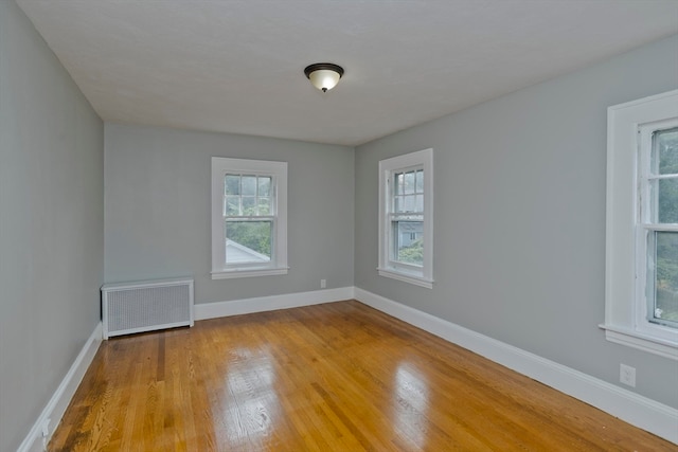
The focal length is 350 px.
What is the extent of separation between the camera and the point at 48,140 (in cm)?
225

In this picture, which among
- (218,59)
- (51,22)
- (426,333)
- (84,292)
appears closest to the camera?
(51,22)

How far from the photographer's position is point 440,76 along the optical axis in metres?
2.81

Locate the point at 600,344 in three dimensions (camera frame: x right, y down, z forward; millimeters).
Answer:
(1894, 861, 2531)

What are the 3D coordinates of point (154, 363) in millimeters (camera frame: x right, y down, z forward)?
(-1742, 1298, 3289)

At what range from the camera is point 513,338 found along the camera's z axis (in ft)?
10.4

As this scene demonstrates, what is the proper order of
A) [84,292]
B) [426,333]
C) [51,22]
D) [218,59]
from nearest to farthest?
[51,22], [218,59], [84,292], [426,333]

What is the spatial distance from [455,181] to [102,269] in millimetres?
4132

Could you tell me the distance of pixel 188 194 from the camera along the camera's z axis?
4.54 meters

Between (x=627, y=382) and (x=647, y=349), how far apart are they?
285 millimetres

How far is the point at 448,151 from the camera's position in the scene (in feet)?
12.6

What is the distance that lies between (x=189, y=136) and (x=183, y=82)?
5.78 feet

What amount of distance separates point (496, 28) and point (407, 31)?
0.53 m

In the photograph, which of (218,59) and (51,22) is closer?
(51,22)

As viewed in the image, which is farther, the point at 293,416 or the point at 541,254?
the point at 541,254

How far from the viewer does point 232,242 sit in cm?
485

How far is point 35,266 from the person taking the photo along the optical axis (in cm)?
206

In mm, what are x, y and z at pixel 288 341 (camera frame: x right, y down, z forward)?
(-553, 1269, 3836)

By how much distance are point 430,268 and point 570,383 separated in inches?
68.0

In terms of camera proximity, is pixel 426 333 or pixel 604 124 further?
pixel 426 333

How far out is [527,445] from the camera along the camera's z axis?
6.95ft

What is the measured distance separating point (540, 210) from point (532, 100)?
943 mm

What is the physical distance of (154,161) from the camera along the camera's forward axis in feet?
14.3
